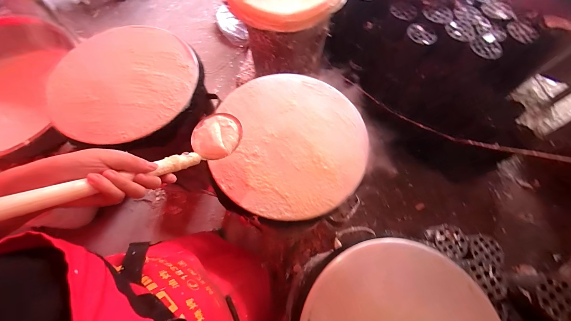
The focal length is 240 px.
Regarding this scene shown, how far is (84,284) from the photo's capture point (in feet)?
0.720

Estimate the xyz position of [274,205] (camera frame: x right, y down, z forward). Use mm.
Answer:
(-23, 96, 515)

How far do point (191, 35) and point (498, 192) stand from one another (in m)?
2.091

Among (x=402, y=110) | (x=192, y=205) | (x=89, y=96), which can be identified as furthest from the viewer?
(x=192, y=205)

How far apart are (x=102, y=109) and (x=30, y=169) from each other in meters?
0.397

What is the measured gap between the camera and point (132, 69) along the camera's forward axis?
63.6cm

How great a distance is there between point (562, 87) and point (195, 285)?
2342 millimetres

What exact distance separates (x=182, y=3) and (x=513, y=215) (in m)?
2.505

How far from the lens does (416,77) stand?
0.981 metres

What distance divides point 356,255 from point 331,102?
36.9 cm

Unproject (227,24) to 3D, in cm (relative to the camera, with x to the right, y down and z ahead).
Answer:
(-40.4, -94.5, 169.5)

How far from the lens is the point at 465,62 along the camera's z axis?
2.889 feet

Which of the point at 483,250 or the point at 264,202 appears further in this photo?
the point at 483,250

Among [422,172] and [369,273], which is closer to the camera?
[369,273]

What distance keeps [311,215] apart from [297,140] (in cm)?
17.3

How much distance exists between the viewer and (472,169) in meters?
1.316

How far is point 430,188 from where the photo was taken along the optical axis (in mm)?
1363

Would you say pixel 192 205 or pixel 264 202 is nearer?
pixel 264 202

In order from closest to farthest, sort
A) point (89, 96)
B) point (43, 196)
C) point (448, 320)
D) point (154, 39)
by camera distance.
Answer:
1. point (43, 196)
2. point (448, 320)
3. point (89, 96)
4. point (154, 39)

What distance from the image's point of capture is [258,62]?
2.973 feet

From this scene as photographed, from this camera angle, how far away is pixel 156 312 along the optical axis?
0.246 meters

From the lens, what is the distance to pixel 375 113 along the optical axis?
134.5 cm

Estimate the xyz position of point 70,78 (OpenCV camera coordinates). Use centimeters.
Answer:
(-56.1, -21.4, 63.3)
